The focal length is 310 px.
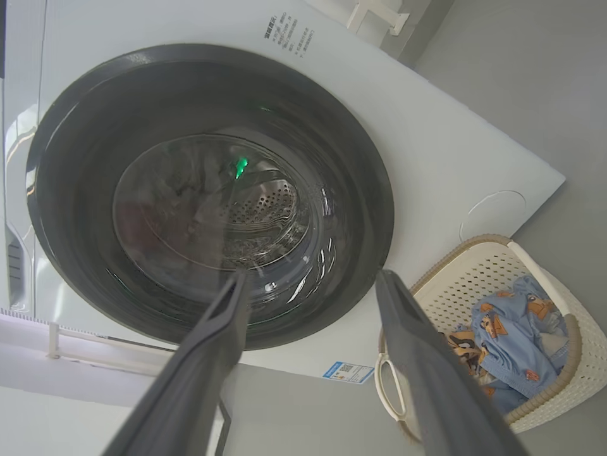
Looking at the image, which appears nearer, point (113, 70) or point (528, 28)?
point (113, 70)

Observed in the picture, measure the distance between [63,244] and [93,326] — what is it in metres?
0.188

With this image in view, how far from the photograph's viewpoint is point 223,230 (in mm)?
483

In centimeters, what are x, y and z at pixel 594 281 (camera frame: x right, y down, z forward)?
(38.0, 7.0, 38.9)

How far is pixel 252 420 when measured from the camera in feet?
4.151

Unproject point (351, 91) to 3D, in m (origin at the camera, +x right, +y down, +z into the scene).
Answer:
(0.055, -0.154, 0.350)

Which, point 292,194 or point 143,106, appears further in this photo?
point 292,194

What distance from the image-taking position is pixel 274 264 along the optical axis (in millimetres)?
519

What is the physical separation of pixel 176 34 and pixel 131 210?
0.785 ft

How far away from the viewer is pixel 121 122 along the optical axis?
0.330 meters

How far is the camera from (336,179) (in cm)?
38.6

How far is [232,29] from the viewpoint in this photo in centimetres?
30.7

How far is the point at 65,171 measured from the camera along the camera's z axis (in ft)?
1.135

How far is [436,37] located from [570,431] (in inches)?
41.51

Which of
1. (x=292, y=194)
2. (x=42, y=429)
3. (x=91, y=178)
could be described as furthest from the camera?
(x=42, y=429)

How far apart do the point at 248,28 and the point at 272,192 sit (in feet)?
0.685

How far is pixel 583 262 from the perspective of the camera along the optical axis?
409mm

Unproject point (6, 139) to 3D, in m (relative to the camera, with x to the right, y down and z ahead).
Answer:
(-0.340, -0.102, 0.342)

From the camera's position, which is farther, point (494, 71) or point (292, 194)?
point (494, 71)

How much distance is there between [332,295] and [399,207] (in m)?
0.170

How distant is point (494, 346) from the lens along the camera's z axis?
0.367 metres

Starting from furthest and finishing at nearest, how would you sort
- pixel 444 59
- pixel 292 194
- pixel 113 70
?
pixel 444 59, pixel 292 194, pixel 113 70

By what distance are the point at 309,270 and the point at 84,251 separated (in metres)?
0.316
